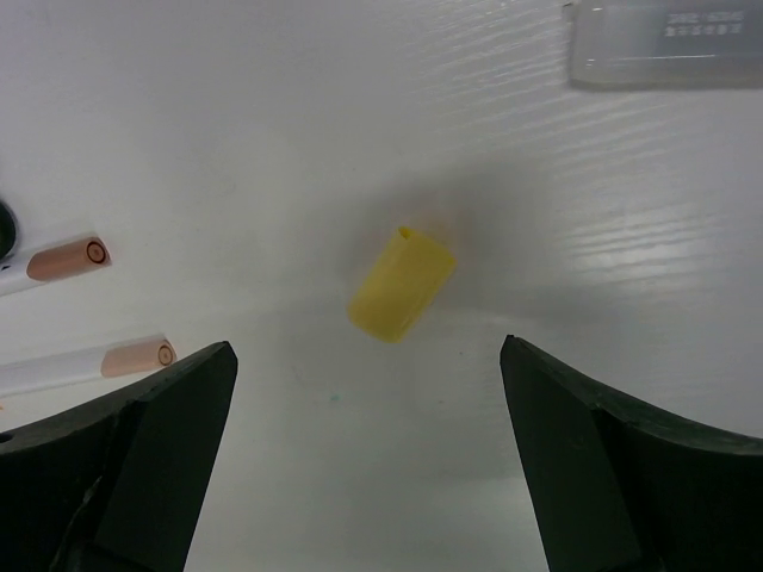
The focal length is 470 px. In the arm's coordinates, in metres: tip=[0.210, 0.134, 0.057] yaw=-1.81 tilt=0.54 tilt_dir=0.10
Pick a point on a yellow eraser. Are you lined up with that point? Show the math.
Yellow eraser: pixel (414, 265)
Going straight down, the gripper lands at: (384, 315)
Offset right in the image ≈ 0.012 m
Offset up in the image ≈ 0.020 m
Image right, in the arm's axes = (cos(yaw), sin(yaw)) = (cos(-1.81), sin(-1.81)) = (-0.237, -0.972)
Image up, in the arm's axes = (-sin(yaw), cos(yaw)) = (0.972, -0.237)
Move = offset right × image right + offset up × image up = 0.012 × (-0.237, -0.972) + 0.020 × (0.972, -0.237) = (0.017, -0.016) m
Target = tip + move = (0.210, 0.134) + (0.017, -0.016) = (0.227, 0.118) m
Length of the move = √(0.017² + (-0.016)²) = 0.023 m
Lined up (within 0.02 m)? 0.023 ≥ 0.02, so no
